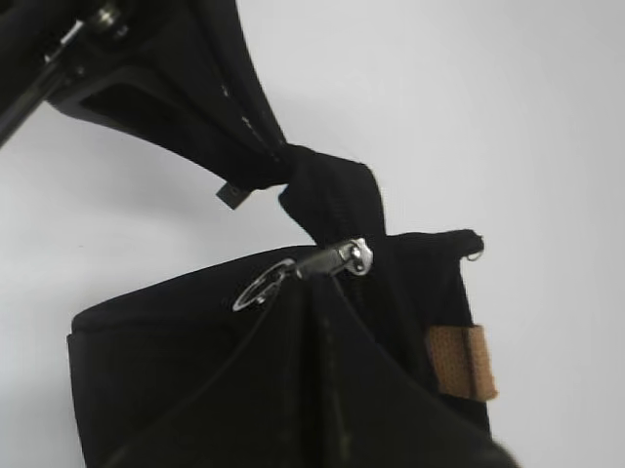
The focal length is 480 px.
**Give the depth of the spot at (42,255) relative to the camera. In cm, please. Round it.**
28

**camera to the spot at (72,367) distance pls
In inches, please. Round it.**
10

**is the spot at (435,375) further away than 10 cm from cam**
yes

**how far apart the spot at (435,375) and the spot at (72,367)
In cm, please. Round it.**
20

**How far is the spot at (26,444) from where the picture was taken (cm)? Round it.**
25

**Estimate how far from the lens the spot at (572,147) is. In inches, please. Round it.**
20

